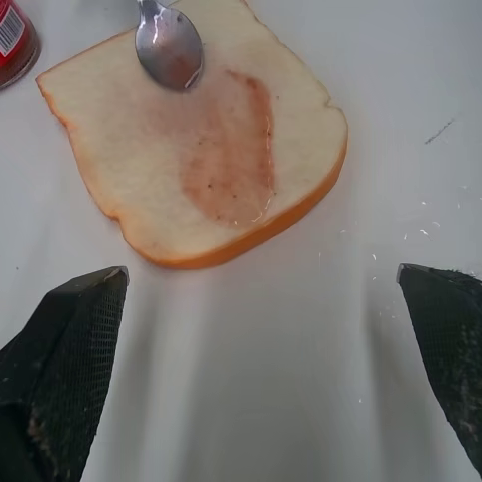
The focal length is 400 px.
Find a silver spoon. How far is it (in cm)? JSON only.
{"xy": [169, 49], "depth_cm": 16.7}
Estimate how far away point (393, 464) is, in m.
0.12
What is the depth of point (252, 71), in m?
0.17
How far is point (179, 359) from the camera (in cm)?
14.1
